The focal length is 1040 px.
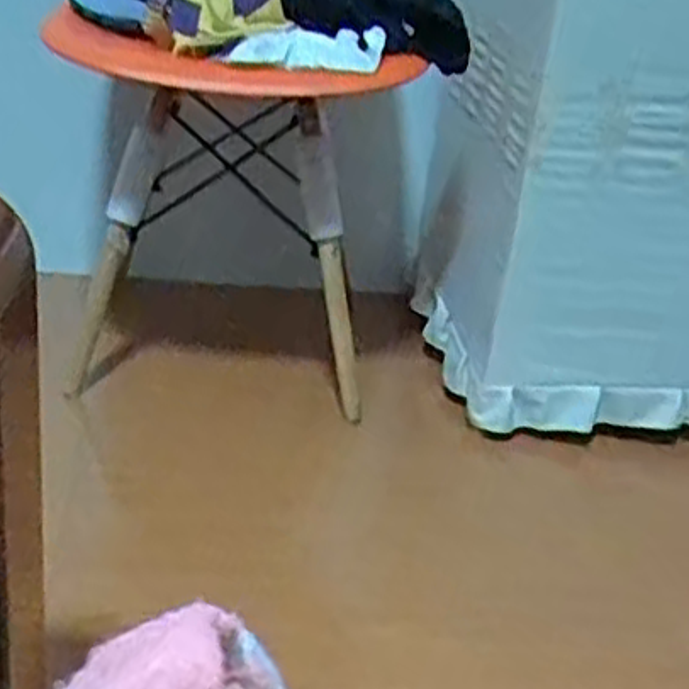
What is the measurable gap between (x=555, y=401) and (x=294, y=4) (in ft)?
2.010

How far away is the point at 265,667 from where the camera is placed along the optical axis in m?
0.271

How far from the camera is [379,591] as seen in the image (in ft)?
3.375

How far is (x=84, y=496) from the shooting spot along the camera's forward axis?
1.292 meters

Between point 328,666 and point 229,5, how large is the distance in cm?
74.3

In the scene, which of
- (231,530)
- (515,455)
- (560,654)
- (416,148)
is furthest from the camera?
(416,148)

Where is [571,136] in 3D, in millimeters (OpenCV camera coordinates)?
(270, -248, 1261)

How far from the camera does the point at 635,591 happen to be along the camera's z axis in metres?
1.036

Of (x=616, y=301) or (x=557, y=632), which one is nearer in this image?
(x=557, y=632)

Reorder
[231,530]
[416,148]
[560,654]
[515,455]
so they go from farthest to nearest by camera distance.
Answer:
1. [416,148]
2. [515,455]
3. [231,530]
4. [560,654]

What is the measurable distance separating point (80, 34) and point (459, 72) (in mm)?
475

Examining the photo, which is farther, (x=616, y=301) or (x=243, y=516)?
(x=616, y=301)

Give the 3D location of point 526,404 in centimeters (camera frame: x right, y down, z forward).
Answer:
(23.1, 7.6, 133.3)

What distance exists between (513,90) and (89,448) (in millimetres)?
705

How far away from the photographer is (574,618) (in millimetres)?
1000

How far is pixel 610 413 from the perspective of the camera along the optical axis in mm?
1341

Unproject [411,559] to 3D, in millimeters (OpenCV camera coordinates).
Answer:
(68, 218, 1061)

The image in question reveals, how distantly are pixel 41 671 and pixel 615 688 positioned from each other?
510 mm

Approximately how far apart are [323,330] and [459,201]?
273 mm

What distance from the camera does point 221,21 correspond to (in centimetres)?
121.1

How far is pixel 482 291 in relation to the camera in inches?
58.99

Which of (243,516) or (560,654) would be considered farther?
(243,516)

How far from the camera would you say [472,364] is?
4.507ft
